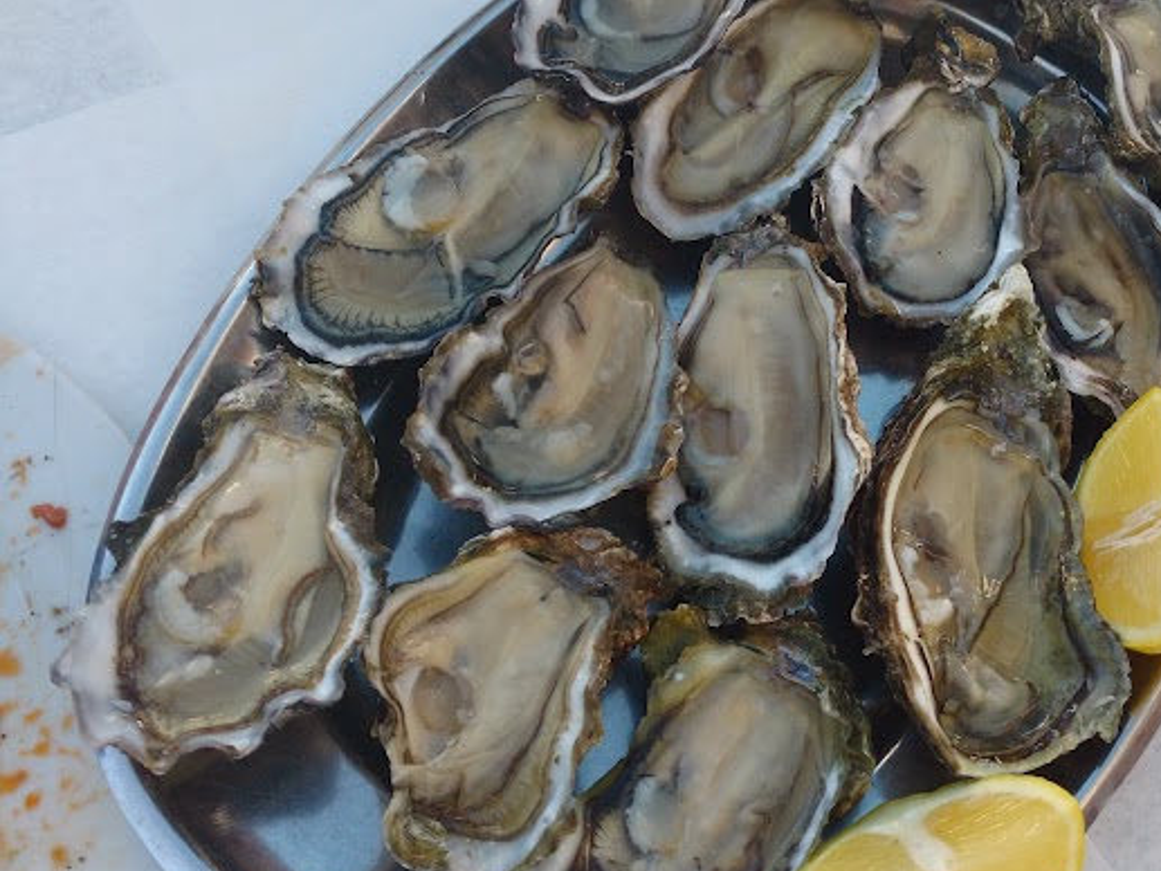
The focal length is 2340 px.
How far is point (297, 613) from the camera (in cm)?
51.0
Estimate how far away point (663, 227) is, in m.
0.559
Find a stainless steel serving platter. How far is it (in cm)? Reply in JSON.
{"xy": [331, 762], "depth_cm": 49.7}
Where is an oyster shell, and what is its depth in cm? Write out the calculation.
Position in the image: (986, 555)
Edges: (968, 313), (1004, 771)
Apparent size = sqrt((1004 - 968)^2 + (771 - 313)^2) = 459 px
Real size: about 10.2 cm
Depth = focal length * real size / apparent size = 2340 * 10.2 / 459 = 52.0 cm
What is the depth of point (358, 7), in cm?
64.5
